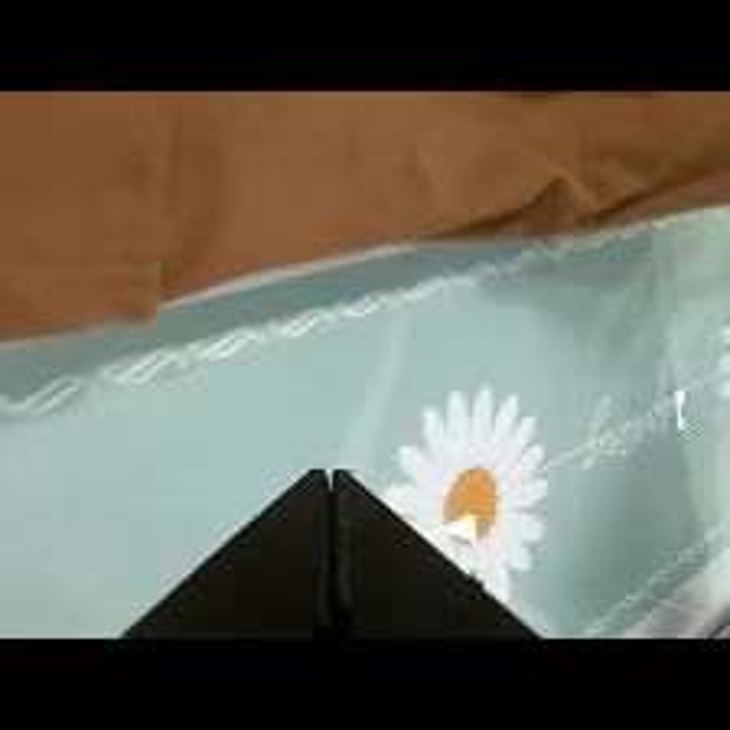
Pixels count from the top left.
the point at (135,184) camera range: 28 cm
measured depth of the point at (122,588): 29 cm
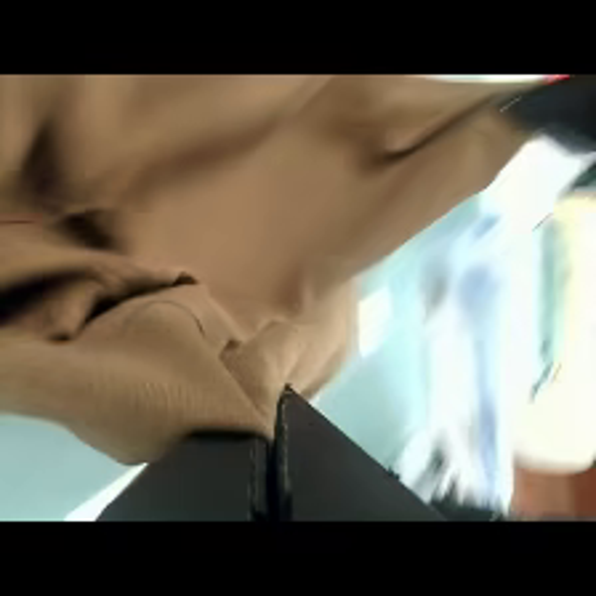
the point at (411,456) camera range: 67 cm
measured depth of the point at (365,419): 61 cm
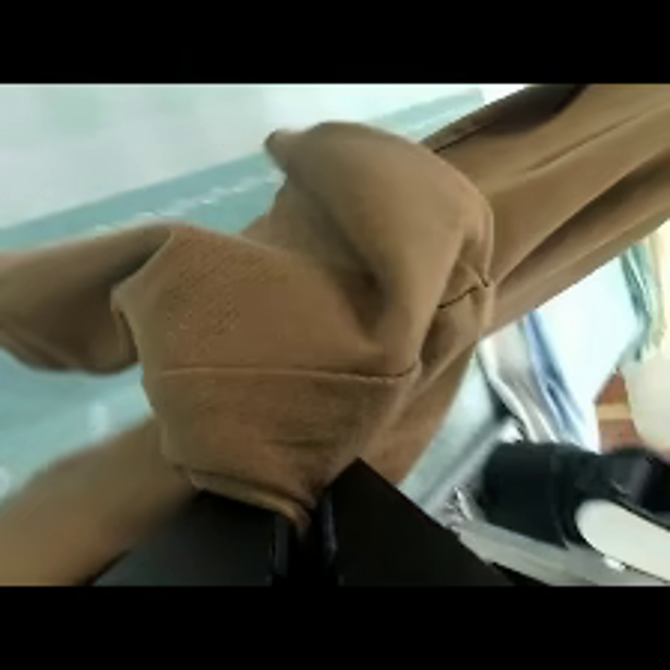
the point at (614,366) camera range: 98 cm
measured depth of the point at (55,168): 42 cm
